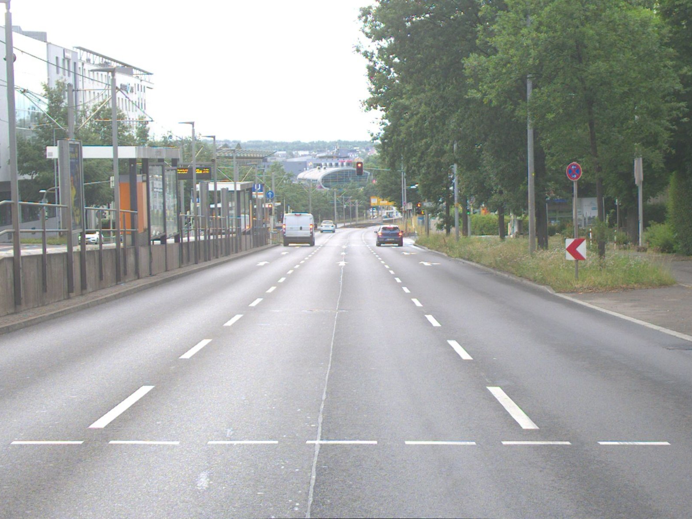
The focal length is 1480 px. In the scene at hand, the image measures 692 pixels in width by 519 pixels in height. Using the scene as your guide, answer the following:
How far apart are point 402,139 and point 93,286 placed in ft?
164

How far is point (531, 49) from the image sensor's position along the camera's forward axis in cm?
3550

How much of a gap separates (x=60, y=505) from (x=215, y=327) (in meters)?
14.6

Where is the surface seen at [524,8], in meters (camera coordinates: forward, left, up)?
(37.59, -4.55, 6.34)

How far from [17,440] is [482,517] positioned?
14.0ft

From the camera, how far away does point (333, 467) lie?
9.59 meters

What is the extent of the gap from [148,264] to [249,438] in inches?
1104

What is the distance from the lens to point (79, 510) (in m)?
8.16

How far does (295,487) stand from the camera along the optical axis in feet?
29.1

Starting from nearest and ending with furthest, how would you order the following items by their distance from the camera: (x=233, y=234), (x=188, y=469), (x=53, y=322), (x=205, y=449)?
(x=188, y=469)
(x=205, y=449)
(x=53, y=322)
(x=233, y=234)

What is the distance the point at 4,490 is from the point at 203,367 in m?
7.47

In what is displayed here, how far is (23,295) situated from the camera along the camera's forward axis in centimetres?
2437

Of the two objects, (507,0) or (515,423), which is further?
(507,0)

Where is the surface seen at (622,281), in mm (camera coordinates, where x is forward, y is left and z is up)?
(34702, -6474, -523)

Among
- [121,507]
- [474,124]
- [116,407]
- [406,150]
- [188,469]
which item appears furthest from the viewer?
[406,150]

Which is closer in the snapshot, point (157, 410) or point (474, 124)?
point (157, 410)

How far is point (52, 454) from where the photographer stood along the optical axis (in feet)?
33.2

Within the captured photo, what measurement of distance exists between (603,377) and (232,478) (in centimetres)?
730

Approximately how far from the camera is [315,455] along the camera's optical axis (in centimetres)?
1007

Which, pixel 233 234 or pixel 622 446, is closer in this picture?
pixel 622 446

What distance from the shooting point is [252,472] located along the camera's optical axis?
945 cm

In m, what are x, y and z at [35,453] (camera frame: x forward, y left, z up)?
(10.11, 2.11, -1.31)

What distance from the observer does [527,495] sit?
8.58 meters
